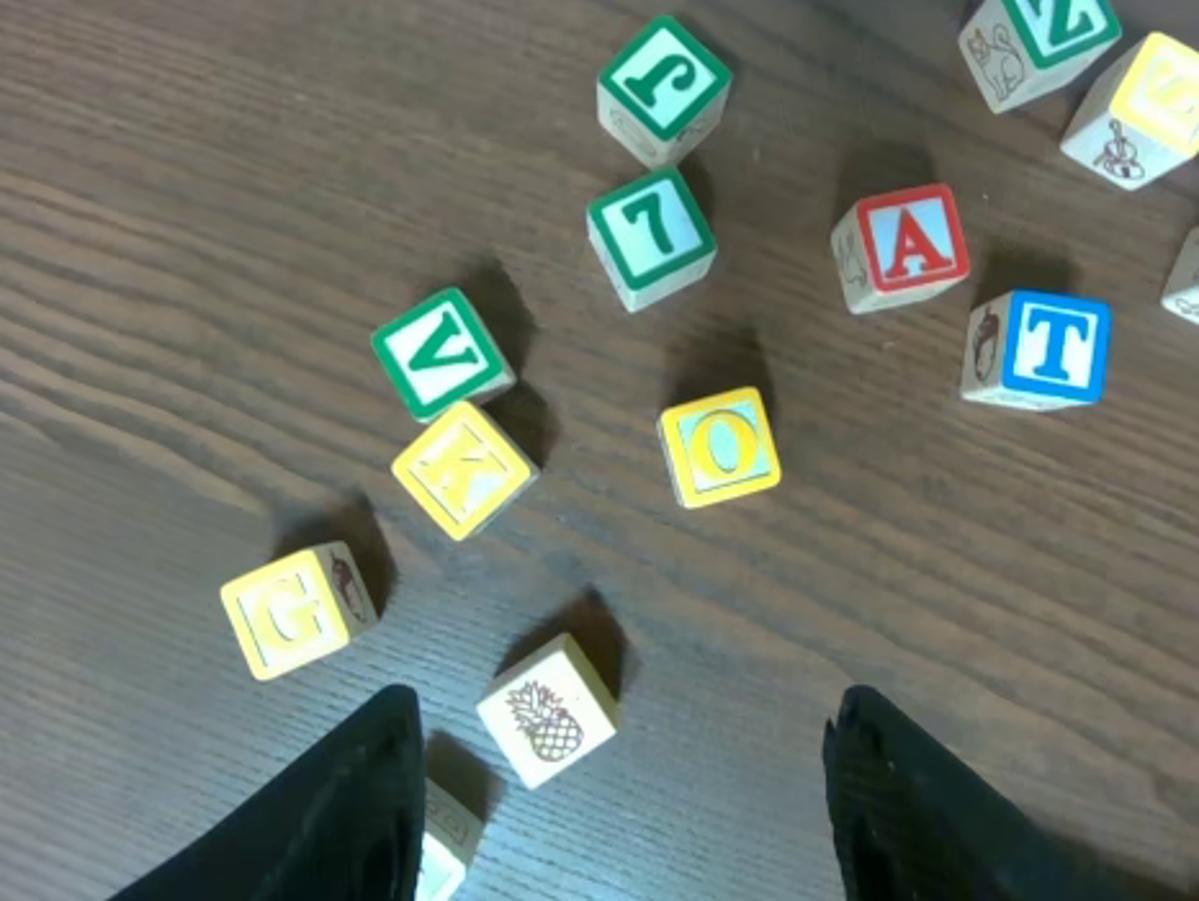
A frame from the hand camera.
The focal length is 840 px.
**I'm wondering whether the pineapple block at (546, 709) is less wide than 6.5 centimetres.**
Yep

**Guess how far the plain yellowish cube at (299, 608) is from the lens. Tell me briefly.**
About 24.0 centimetres from the camera.

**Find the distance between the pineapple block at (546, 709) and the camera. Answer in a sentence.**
The camera is 23.8 centimetres from the pineapple block at (546, 709).

